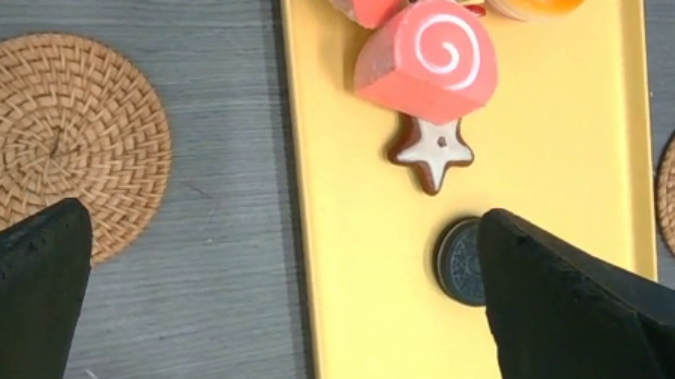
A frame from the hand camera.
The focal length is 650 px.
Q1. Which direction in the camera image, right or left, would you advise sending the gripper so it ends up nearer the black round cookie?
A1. Right

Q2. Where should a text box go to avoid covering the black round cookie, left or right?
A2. Left

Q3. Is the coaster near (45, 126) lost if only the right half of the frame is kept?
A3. Yes

